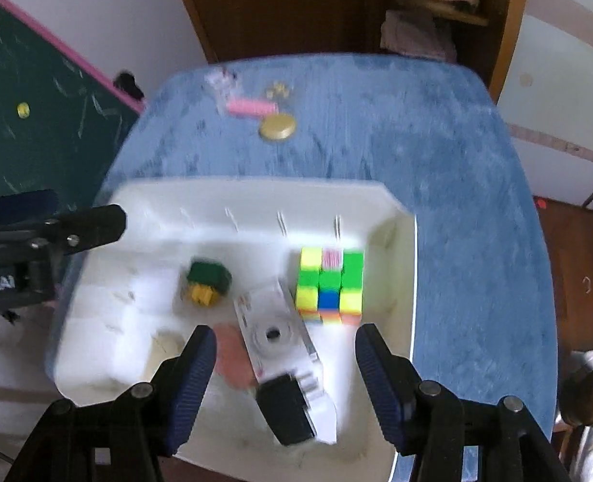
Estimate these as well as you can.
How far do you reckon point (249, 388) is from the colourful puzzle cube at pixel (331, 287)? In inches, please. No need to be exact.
5 inches.

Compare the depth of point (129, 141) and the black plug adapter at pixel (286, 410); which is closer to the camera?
The black plug adapter at pixel (286, 410).

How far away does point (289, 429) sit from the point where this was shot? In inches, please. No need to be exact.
8 inches.

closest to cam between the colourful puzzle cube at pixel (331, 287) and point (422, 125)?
The colourful puzzle cube at pixel (331, 287).

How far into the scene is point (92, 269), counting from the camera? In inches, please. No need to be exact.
10 inches.

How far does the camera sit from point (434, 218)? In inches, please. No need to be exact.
12 inches.

